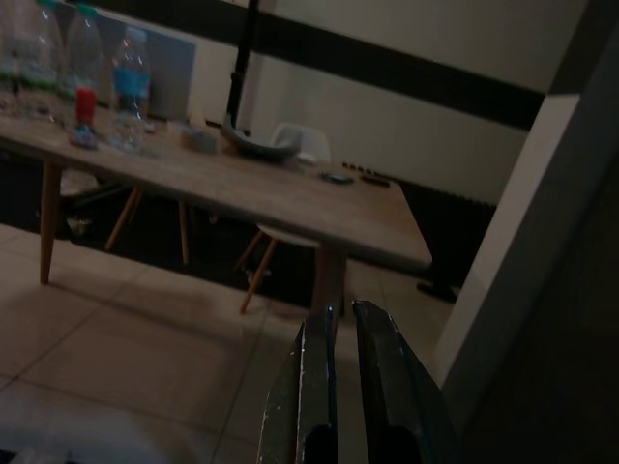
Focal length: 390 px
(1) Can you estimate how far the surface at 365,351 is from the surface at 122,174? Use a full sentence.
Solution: The actual distance between the surface at 122,174 and the surface at 365,351 is close to 61.0 centimetres.
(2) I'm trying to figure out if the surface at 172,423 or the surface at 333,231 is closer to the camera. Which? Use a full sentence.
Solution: For the surface at 172,423 versus the surface at 333,231, closer to the camera is the surface at 333,231.
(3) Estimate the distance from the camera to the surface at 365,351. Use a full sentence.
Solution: The camera is separated from the surface at 365,351 by 8.9 centimetres.
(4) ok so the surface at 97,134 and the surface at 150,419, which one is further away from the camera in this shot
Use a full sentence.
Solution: Between the surface at 97,134 and the surface at 150,419, the greater distance from the camera belongs to the surface at 150,419.
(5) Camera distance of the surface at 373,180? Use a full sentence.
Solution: The camera is separated from the surface at 373,180 by 108.2 centimetres.
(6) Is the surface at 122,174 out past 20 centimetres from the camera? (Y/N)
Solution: Y
